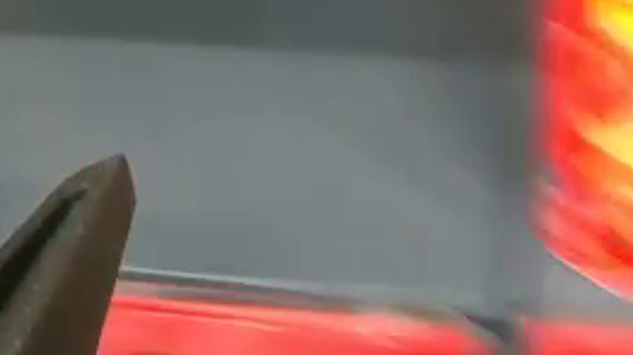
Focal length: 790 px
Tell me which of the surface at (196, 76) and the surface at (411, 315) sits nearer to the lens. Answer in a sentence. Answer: The surface at (411, 315) is closer.
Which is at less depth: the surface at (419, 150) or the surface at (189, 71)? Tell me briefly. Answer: Should be the surface at (419, 150).
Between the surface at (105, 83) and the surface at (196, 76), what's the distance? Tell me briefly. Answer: Close to 44 mm.
